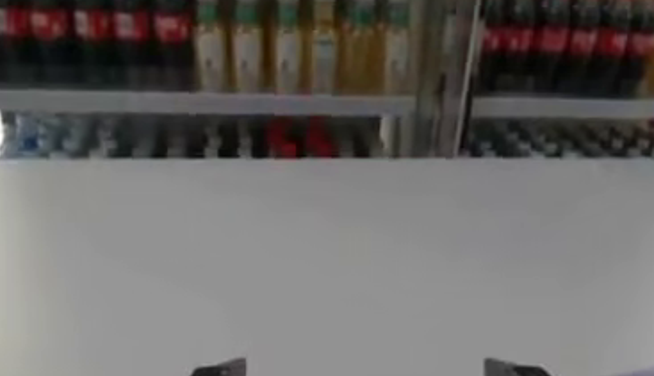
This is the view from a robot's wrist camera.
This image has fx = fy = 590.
Which sits in front relative to the camera, the point at [104, 75] or the point at [444, 212]?
The point at [444, 212]
Which sits in front relative to the camera, the point at [305, 234] or the point at [398, 367]?
The point at [398, 367]
Camera distance of the point at [261, 16], in cm? No need to be exact.
115 centimetres
The point at [531, 73] — depth, in cm? No need to be exact.
127 centimetres
What is the depth value of the point at [114, 109], in cm? No need to be exact.
113 centimetres
Report the point-to-point distance between the point at [114, 109] and the point at [104, 75]. (Unit: cm) No need to be exact.
7 centimetres
